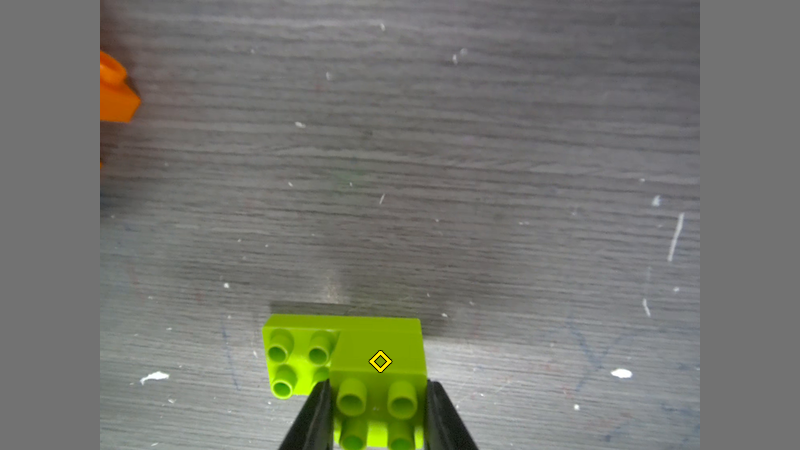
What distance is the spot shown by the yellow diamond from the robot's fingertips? 17 mm, roughly.
